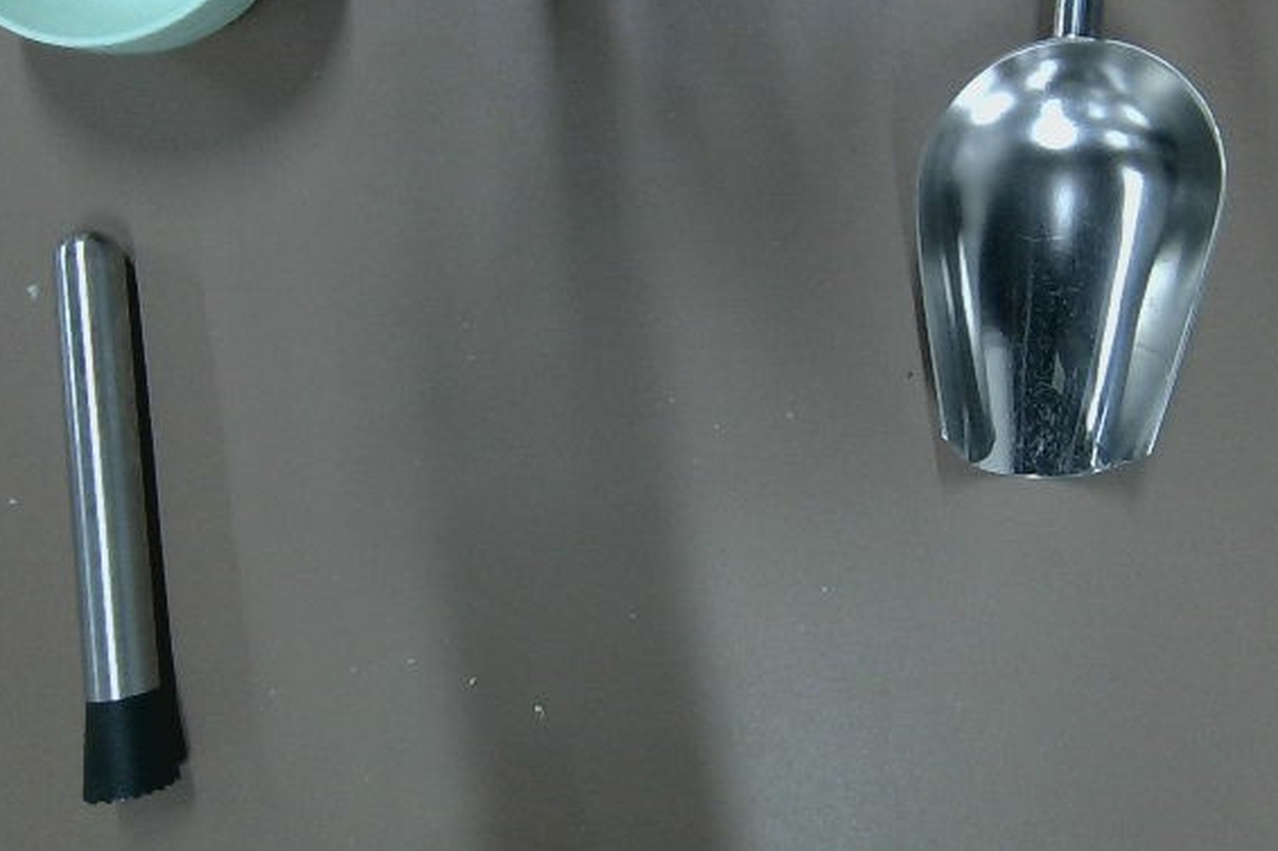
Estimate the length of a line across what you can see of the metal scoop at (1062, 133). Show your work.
Real size ≈ 8.7 cm
Edge pixels: (948, 107), (1221, 169)
Apparent size = √((1221 − 948)² + (169 − 107)²) = 280 px
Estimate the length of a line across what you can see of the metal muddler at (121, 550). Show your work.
Real size ≈ 20.2 cm
Edge pixels: (104, 238), (135, 795)
Apparent size = √((135 − 104)² + (795 − 238)²) = 558 px
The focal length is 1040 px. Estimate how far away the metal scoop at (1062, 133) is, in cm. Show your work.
Distance from the camera = focal length × real size / apparent size = 1040 × 8.7 / 280 = 32.3 cm
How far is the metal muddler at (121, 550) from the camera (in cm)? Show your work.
Distance from the camera = focal length × real size / apparent size = 1040 × 20.2 / 558 = 37.6 cm
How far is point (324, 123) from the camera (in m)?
0.400
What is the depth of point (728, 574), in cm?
37.7
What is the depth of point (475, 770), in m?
0.382
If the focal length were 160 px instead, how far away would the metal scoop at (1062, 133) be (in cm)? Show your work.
Distance from the camera = focal length × real size / apparent size = 160 × 8.7 / 280 = 5.0 cm
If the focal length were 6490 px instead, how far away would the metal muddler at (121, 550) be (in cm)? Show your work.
Distance from the camera = focal length × real size / apparent size = 6490 × 20.2 / 558 = 234.9 cm
